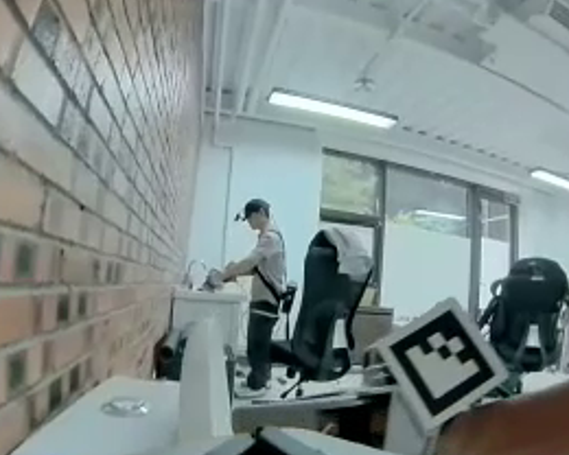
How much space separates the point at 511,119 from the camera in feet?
11.152

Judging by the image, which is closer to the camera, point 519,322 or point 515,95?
point 519,322

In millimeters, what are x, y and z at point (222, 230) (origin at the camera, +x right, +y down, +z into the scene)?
(-659, 28, 3464)

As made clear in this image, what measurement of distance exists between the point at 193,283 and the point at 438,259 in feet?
10.838

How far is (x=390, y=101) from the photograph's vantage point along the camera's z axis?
139.41 inches

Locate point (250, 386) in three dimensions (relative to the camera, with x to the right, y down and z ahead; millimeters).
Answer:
(-258, 1261, 2425)

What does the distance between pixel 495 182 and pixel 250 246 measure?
3804 mm

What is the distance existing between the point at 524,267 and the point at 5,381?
2962mm

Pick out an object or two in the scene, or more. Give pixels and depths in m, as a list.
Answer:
- tank (112, 429): 0.336 m

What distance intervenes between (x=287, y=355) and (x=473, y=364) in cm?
164.1

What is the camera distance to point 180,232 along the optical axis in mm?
2237

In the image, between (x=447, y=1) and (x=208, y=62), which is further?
(x=208, y=62)

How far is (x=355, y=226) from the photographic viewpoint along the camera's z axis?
4136mm

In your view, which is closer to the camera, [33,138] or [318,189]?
[33,138]

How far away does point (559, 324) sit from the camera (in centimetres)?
214.5

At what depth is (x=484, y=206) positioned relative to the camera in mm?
4587

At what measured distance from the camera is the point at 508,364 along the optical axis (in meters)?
2.230

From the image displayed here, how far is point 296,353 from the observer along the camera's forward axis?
5.458ft
